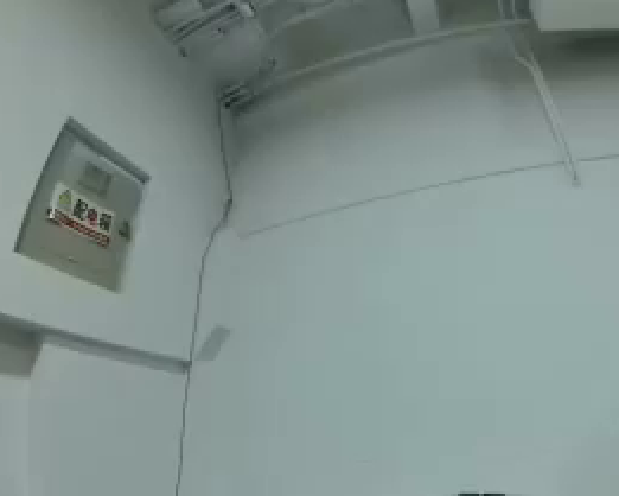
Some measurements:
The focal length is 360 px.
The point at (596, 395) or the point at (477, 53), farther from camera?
the point at (477, 53)
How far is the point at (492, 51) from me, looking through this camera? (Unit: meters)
about 1.91m
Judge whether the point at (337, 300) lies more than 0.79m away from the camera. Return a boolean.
true
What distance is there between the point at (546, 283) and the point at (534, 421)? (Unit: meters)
about 0.54m
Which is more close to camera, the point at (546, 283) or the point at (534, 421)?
the point at (534, 421)
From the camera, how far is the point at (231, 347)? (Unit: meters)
about 1.83m
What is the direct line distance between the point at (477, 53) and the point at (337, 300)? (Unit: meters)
about 1.69m
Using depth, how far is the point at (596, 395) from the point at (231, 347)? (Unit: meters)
about 1.65m
